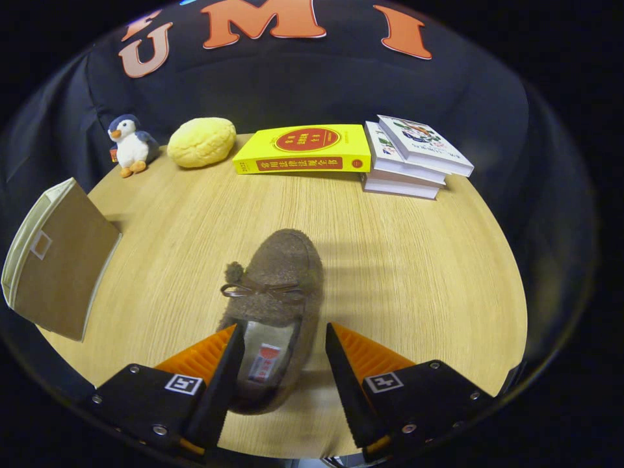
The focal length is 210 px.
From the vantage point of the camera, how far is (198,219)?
1.064 feet

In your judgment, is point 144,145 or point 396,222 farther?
point 144,145

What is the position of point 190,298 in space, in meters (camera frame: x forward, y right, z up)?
(0.235, -0.157, -0.097)

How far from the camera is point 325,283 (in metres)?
0.253

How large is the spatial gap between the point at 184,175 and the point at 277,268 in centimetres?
39.7

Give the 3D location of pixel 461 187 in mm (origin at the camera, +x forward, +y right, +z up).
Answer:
(391, 345, 124)

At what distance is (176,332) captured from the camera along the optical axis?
20.3 cm

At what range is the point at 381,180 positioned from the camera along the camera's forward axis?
35.5 centimetres

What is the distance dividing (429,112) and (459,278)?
0.537 metres

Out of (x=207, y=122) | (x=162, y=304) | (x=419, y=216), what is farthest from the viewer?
(x=207, y=122)

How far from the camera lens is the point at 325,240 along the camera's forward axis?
0.295m

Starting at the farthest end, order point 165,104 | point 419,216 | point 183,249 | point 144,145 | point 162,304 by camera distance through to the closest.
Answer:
point 165,104, point 144,145, point 419,216, point 183,249, point 162,304

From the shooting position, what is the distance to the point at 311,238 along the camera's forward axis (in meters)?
0.296

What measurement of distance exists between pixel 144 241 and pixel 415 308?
44.0cm

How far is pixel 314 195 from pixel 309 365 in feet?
0.945

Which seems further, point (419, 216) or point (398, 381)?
point (419, 216)

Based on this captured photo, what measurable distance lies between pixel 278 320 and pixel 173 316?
0.171 meters

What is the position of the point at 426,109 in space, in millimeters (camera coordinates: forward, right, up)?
(449, 349, 414)

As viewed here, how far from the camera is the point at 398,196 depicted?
14.05 inches

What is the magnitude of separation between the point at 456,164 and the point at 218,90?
0.681 metres

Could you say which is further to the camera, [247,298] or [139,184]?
[139,184]

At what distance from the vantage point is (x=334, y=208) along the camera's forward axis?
0.336 metres

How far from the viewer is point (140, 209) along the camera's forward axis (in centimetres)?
34.9
